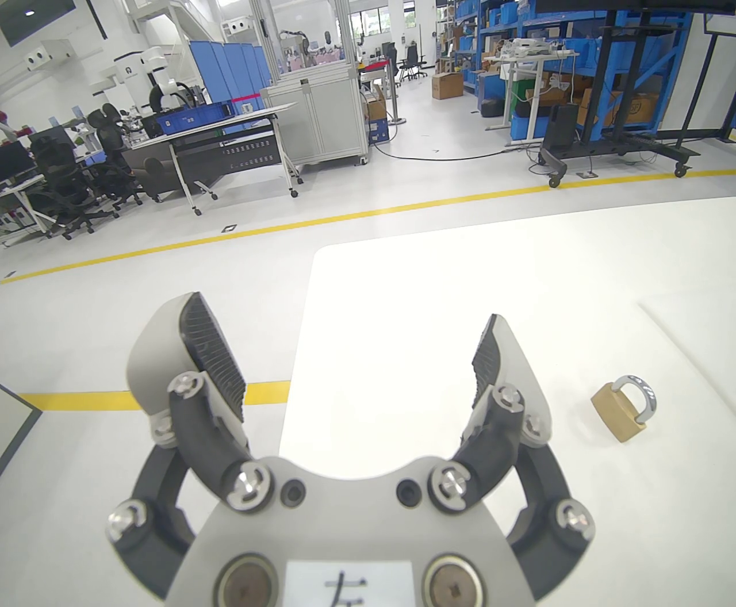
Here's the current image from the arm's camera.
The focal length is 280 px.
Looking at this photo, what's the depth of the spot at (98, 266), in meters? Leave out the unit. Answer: 2.371
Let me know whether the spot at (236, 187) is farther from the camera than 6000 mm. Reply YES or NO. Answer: NO
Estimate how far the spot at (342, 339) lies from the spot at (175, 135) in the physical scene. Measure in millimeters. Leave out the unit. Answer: 2898
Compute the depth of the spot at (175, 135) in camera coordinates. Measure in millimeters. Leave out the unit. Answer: 2287
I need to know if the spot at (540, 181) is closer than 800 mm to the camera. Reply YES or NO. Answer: NO
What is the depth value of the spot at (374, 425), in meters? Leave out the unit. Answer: 0.285
